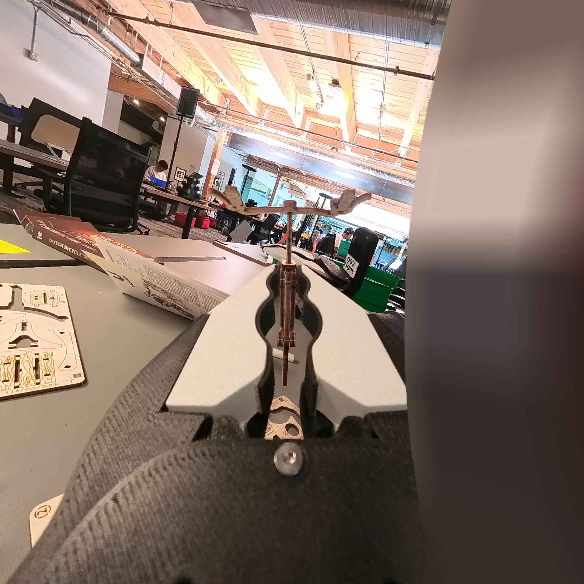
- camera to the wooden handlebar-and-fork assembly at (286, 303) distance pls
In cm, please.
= 14
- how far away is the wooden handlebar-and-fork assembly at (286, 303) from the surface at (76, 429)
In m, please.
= 0.14
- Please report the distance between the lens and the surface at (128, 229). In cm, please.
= 199
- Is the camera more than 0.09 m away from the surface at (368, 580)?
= no
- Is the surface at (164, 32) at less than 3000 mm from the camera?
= no
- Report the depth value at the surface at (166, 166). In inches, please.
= 181
